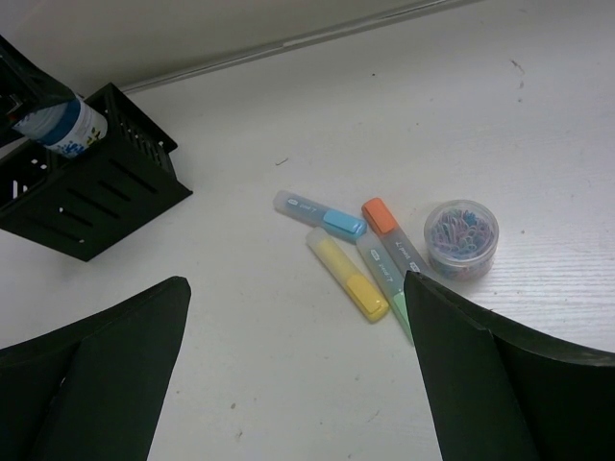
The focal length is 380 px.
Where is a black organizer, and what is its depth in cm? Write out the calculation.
Location: (78, 206)
Edge pixels: (15, 233), (161, 130)
Size in the image = sqrt((161 - 15)^2 + (233 - 130)^2) = 179 px
True size ≈ 21.7 cm
Depth = focal length * true size / size in the image = 380 * 21.7 / 179 = 46.1 cm
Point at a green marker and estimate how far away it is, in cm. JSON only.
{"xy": [387, 276], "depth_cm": 36.2}
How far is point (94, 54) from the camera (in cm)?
67.5
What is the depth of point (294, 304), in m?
0.398
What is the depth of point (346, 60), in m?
0.519
